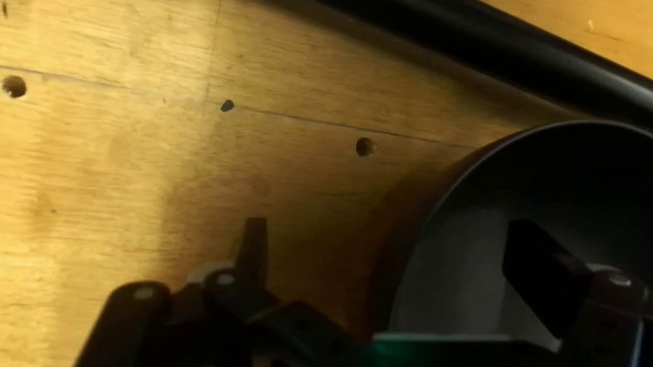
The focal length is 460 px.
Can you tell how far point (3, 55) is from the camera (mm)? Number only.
188
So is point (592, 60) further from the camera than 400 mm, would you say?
no
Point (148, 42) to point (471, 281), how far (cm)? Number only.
19.6
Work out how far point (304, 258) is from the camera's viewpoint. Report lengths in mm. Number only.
221
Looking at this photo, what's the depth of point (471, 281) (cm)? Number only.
23.9
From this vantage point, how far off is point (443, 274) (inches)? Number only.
9.2
